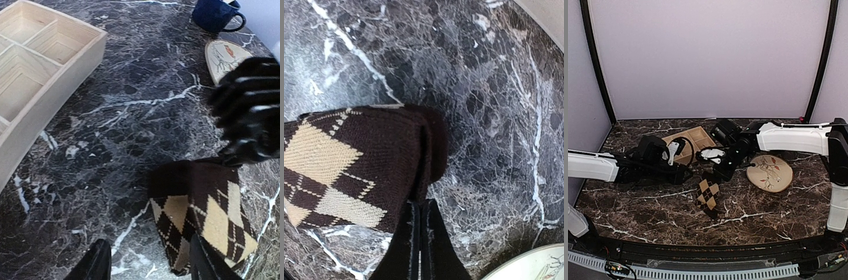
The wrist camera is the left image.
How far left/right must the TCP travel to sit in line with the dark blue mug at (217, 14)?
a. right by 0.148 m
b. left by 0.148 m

a

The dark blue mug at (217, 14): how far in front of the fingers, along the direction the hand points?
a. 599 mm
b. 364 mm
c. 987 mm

b

